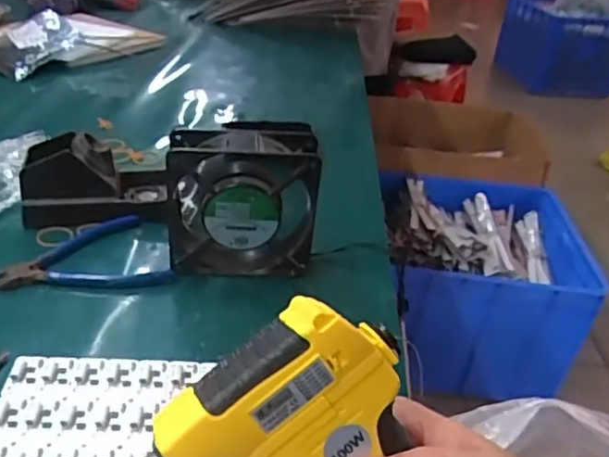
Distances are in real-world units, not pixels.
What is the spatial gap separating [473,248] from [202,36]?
83.2 centimetres

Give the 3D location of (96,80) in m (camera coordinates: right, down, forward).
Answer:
(-0.369, -0.262, 1.073)

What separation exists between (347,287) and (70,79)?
0.71m

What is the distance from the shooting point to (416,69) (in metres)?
2.57

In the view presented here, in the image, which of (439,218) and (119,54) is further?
(439,218)

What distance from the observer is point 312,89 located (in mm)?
1198

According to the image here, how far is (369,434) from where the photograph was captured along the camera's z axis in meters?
0.23

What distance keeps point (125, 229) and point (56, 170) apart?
83mm

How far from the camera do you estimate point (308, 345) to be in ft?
0.71

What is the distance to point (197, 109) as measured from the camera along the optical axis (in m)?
0.90

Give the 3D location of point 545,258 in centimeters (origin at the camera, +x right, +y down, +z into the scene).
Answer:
(64.3, 8.3, 172.3)

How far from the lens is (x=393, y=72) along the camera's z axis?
2.60 meters

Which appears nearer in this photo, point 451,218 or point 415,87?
point 451,218

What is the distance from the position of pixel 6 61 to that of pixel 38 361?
2.519 feet

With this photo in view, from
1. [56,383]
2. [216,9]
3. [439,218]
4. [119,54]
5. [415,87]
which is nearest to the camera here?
[56,383]

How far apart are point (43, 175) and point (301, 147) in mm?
245

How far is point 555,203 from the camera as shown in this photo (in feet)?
5.97

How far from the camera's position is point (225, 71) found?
3.513ft

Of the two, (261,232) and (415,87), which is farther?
(415,87)

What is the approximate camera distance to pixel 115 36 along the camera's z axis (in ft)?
3.67

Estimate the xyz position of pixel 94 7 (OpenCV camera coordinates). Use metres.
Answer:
(-0.473, -0.494, 1.371)

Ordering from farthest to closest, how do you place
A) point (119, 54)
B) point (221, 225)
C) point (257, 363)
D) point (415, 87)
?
point (415, 87) > point (119, 54) > point (221, 225) > point (257, 363)

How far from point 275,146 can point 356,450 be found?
0.31 metres
